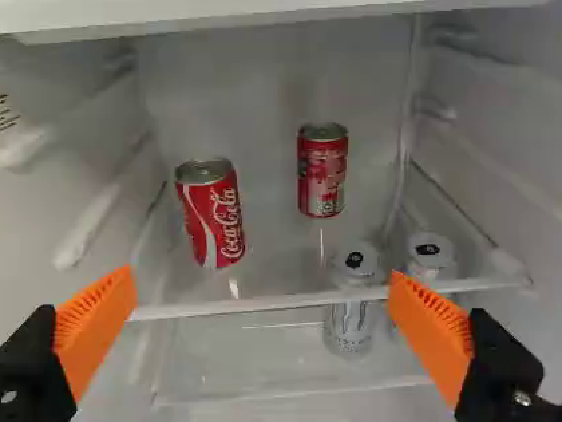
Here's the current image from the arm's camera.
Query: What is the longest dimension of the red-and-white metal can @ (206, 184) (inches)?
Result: 4.4 inches
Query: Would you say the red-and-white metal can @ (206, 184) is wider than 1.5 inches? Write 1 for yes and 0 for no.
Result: 1
